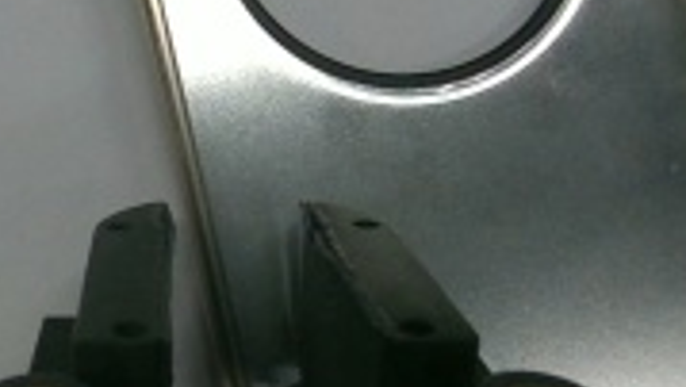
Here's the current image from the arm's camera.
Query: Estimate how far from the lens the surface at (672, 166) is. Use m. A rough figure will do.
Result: Roughly 0.13 m.
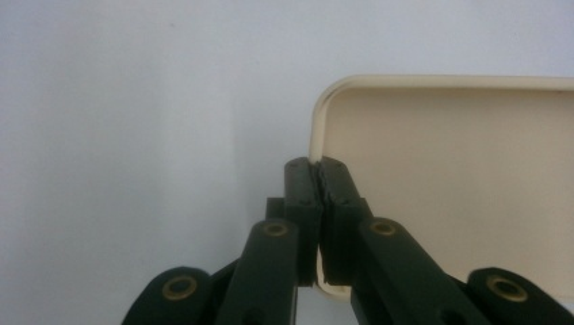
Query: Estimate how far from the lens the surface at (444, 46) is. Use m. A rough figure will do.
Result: Roughly 0.22 m.
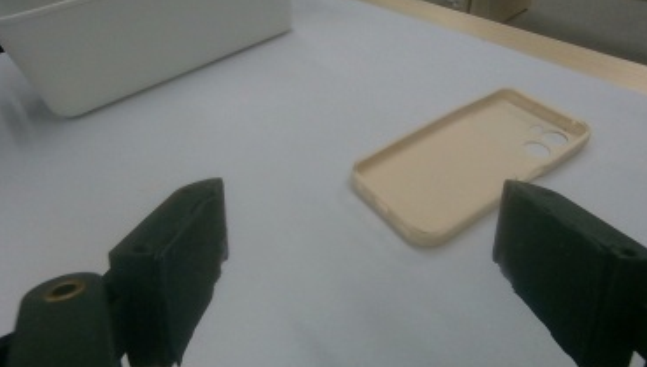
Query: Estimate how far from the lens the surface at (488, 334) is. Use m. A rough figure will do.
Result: Roughly 0.19 m.
